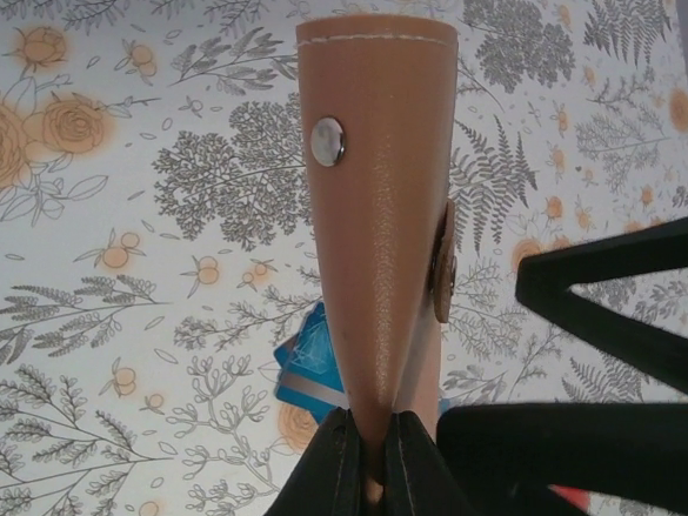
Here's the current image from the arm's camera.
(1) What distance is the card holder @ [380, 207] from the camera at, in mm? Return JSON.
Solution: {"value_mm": 72}
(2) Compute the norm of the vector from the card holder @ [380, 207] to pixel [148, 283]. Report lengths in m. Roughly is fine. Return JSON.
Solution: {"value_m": 0.22}
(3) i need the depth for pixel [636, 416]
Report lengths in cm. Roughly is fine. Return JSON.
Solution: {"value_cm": 7}
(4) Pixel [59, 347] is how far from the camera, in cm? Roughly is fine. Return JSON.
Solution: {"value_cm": 25}
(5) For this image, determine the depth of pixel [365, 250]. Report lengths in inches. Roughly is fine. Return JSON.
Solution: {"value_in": 3}
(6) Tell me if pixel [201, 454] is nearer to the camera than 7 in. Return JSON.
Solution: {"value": false}
